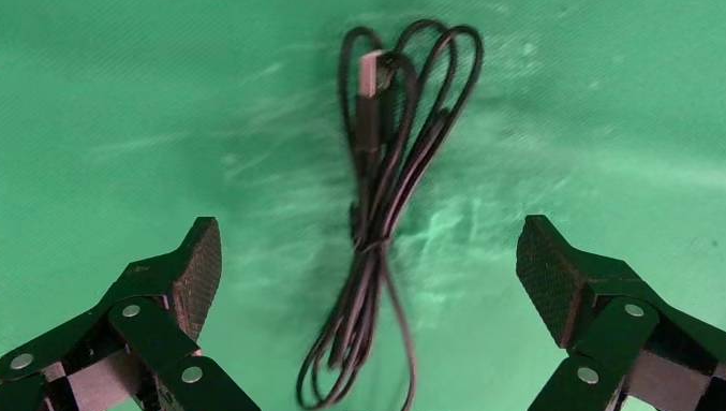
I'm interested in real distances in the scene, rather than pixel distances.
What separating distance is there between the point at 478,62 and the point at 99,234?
0.492 ft

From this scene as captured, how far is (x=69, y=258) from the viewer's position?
0.169 meters

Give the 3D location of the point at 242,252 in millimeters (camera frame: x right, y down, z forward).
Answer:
(-46, 18, 178)

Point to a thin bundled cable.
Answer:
(382, 214)

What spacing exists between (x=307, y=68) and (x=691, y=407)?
5.40 inches

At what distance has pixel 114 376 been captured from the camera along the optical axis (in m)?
0.094

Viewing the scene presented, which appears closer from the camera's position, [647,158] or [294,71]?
[294,71]

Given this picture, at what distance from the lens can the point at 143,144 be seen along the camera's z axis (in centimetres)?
15.9

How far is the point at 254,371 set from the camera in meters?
0.197

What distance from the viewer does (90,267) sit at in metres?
0.171

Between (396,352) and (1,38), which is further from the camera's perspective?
(396,352)

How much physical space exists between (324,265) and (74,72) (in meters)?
0.110

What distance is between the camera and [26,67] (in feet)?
0.478

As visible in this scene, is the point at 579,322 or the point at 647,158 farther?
the point at 647,158

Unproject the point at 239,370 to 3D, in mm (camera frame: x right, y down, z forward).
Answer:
(-53, 70, 196)

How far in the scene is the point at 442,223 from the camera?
0.608 feet

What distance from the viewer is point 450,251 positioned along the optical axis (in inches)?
7.48

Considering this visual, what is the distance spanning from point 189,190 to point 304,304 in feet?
0.210
